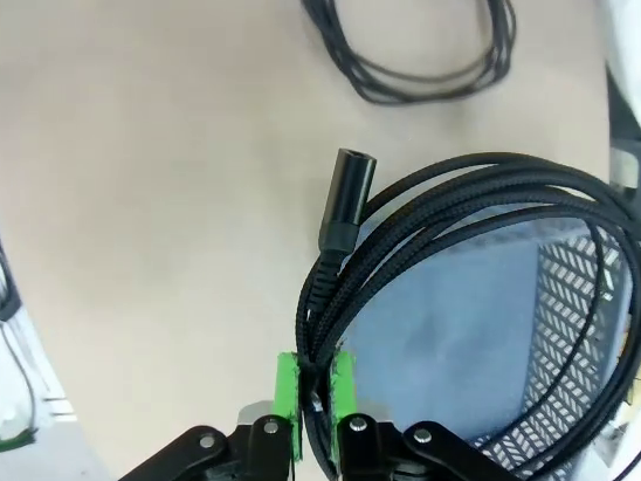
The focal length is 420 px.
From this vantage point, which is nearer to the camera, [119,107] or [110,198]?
[119,107]

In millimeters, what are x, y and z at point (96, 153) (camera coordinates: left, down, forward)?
(181, -72, 306)

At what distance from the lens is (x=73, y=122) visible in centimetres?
29.5

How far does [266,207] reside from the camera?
0.338 metres

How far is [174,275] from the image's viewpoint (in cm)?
34.6

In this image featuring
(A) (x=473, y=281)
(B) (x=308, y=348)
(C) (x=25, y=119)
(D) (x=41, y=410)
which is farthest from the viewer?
(D) (x=41, y=410)

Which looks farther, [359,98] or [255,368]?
[255,368]

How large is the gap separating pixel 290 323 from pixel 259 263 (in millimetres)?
63

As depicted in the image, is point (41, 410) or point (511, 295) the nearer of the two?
point (511, 295)

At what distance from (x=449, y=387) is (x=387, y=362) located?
0.084 m

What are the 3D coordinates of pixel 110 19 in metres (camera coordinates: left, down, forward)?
(0.165, -0.177, 0.274)

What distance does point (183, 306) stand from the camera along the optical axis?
1.166 feet

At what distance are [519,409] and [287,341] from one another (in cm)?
29.7

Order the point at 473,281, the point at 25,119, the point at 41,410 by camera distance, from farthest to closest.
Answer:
the point at 41,410 → the point at 473,281 → the point at 25,119

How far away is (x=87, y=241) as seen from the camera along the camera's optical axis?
0.327 metres

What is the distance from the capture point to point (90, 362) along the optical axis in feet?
1.184

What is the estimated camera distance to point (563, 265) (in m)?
0.340

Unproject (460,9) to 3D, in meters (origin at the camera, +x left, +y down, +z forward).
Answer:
(-0.115, -0.193, 0.304)

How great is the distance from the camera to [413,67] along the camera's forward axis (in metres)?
0.316

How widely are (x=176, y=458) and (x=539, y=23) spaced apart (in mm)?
407

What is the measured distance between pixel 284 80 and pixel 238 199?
3.98 inches

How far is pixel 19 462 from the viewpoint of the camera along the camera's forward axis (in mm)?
1429

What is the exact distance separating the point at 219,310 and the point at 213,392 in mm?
92
